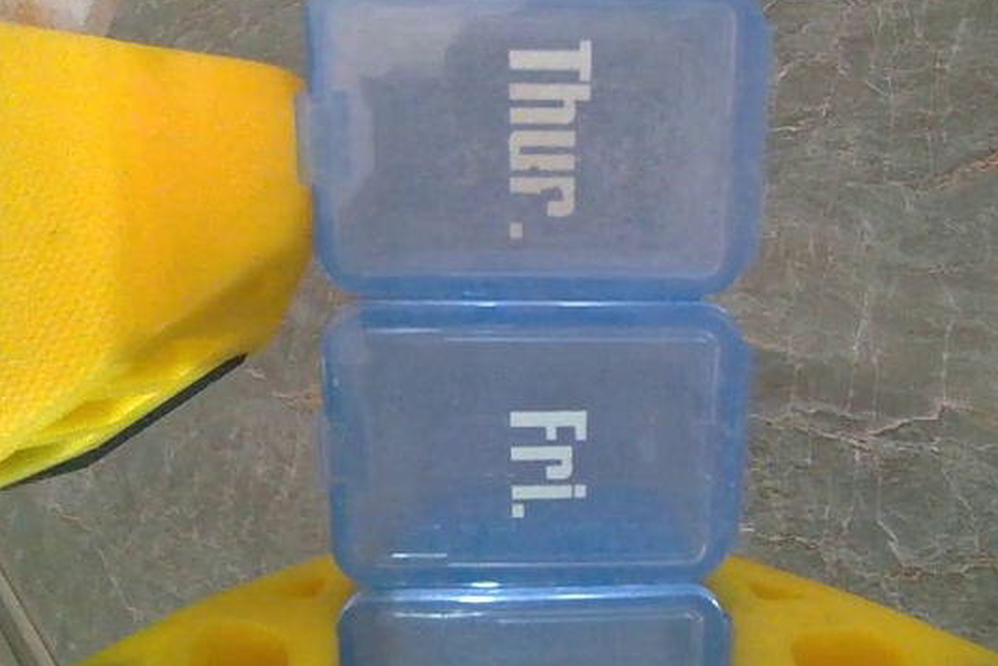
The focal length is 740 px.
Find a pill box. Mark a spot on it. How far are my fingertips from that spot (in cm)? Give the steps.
Where the fingertips would meet: at (548, 592), depth ≈ 9.3 cm
Pill box: at (530, 132), depth ≈ 6.3 cm
Forward = object depth - fingertip depth = 6.3 - 9.3 = -3.0 cm
Right of the fingertips ≈ -0.2 cm
Down from the fingertips ≈ -5.1 cm
Straight-line distance = sqrt(forward^2 + right^2 + down^2) = sqrt((-3.0)^2 + (-0.2)^2 + (-5.1)^2) = 5.9 cm
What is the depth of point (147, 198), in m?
0.064
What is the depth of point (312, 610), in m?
0.074
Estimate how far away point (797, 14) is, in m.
0.230
